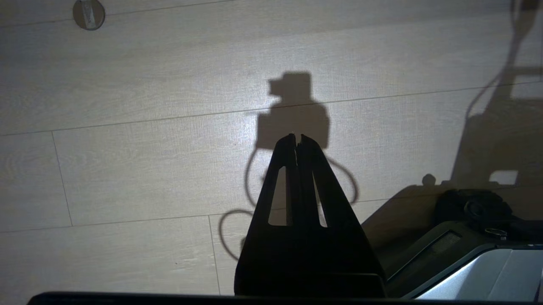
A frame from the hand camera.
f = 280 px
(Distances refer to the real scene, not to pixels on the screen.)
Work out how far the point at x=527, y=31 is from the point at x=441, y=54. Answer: 14.8 cm
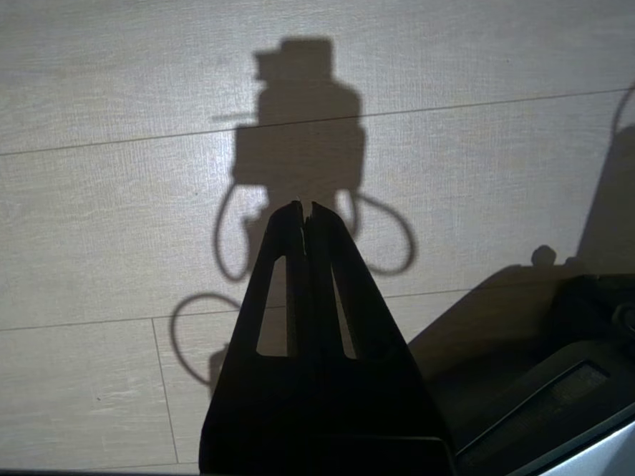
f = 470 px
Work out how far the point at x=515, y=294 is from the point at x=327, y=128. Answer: 27.5 cm
